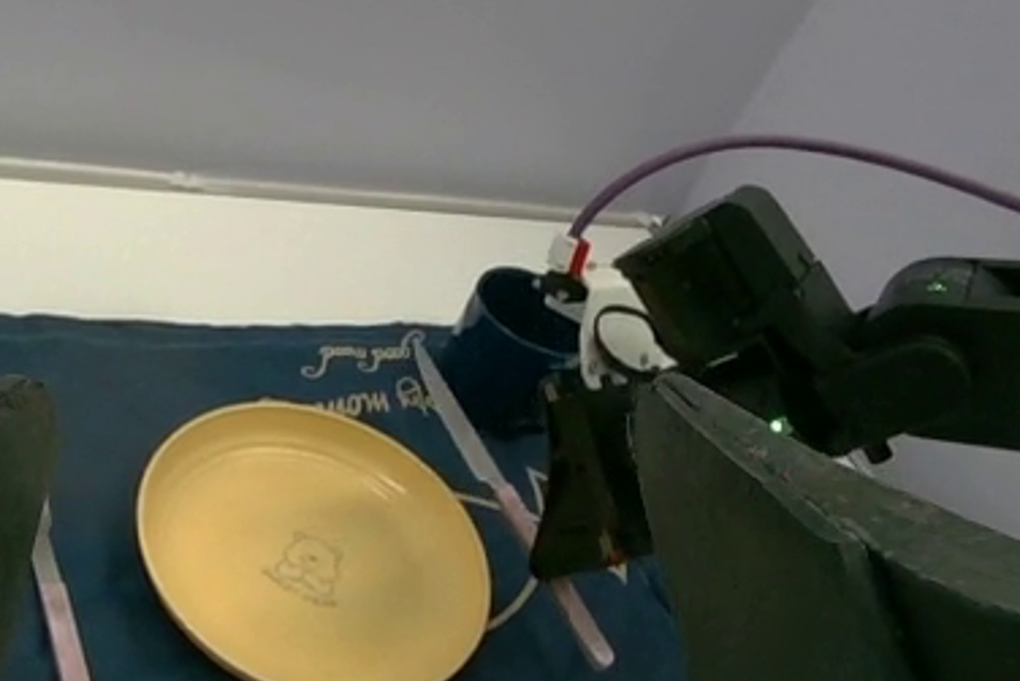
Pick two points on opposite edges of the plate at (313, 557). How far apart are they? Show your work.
Actual size ~ 19.7 cm
Edges: (145, 472), (478, 638)
Apparent size = sqrt((478 - 145)**2 + (638 - 472)**2) = 372 px
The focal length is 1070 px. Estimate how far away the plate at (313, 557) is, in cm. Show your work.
Depth = focal length * actual size / apparent size = 1070 * 19.7 / 372 = 56.7 cm
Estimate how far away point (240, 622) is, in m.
0.53
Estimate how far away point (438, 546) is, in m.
0.61
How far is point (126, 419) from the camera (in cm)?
61.5
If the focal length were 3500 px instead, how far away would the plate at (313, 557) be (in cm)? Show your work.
Depth = focal length * actual size / apparent size = 3500 * 19.7 / 372 = 185.3 cm
